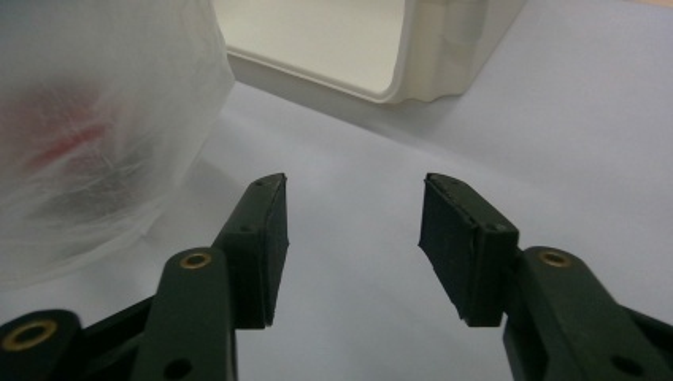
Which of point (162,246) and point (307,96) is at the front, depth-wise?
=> point (162,246)
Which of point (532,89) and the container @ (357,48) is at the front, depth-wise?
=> point (532,89)
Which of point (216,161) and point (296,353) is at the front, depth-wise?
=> point (296,353)
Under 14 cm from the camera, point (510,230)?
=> yes
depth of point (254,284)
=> 7.5 cm
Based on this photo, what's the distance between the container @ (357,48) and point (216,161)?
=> 14.1 cm
